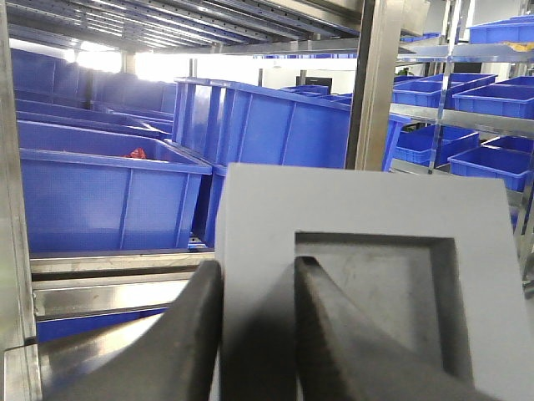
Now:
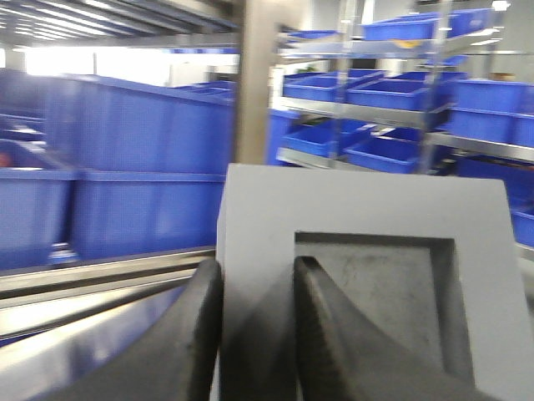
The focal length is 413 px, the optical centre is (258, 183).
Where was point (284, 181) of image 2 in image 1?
moved
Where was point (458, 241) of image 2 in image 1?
moved
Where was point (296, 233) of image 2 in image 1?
moved
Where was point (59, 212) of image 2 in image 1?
[192, 203]
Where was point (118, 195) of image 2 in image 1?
hidden
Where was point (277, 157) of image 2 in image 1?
[387, 162]
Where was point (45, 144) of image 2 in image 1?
[172, 142]
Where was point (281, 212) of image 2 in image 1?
moved
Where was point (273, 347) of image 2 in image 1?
moved
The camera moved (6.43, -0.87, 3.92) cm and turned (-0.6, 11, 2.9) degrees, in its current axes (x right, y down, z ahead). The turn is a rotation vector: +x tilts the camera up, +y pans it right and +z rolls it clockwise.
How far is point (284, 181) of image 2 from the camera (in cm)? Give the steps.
In image 1: it moved, so can't triangulate
Depth ≈ 12.9 cm
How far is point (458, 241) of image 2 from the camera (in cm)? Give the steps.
In image 1: it moved, so can't triangulate
Depth ≈ 13.4 cm
